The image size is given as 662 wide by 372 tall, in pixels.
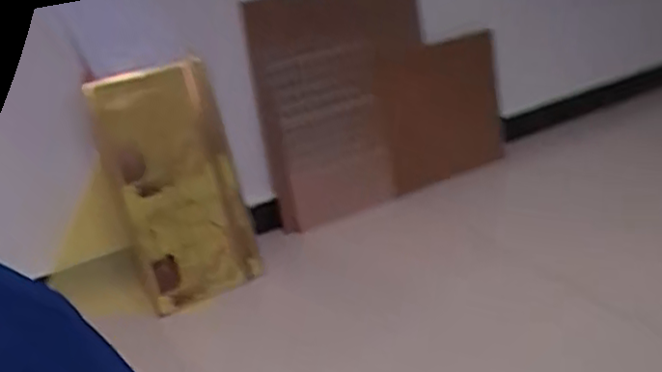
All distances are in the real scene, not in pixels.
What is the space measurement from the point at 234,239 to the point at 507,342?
26.16 inches

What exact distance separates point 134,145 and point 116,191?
4.13 inches

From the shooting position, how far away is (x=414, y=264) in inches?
64.65

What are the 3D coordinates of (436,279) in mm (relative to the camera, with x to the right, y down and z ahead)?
(259, 231, 1614)

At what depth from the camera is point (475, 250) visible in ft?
5.02

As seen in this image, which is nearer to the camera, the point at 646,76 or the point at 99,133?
the point at 99,133

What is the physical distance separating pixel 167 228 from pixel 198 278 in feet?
0.43

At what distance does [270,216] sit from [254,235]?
8.0 cm

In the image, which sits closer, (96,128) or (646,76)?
(96,128)

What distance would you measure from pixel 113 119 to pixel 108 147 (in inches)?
2.38

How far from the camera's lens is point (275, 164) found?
1670 mm

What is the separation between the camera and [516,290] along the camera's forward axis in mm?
1483

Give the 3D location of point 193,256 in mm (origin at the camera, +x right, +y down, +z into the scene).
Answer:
(-299, 154, 1432)

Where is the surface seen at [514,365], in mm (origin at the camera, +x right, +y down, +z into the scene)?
(422, 413, 1510)

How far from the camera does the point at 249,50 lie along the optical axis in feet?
5.46

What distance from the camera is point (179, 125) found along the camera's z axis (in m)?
1.40

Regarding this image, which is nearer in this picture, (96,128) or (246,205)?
(96,128)

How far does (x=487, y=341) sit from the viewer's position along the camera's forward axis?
1517 millimetres

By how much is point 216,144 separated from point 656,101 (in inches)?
49.70

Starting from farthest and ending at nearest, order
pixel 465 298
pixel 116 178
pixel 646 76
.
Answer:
pixel 646 76 > pixel 465 298 > pixel 116 178

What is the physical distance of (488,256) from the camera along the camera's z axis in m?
1.51

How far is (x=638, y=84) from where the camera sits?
1.83 meters

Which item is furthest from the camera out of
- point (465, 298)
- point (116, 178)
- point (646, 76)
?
point (646, 76)
